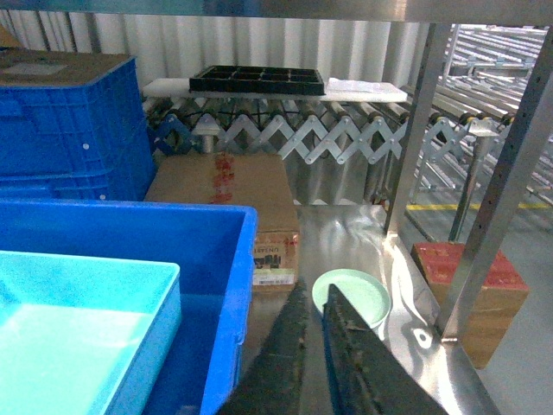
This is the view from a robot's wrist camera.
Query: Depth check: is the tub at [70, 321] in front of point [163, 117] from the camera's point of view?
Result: Yes
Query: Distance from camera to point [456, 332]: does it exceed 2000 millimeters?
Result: No
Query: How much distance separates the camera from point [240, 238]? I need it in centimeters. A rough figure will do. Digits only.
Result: 45
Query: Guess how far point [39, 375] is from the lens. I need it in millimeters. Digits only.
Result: 451
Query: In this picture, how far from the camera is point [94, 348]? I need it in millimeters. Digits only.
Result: 485
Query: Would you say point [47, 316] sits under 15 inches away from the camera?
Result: No
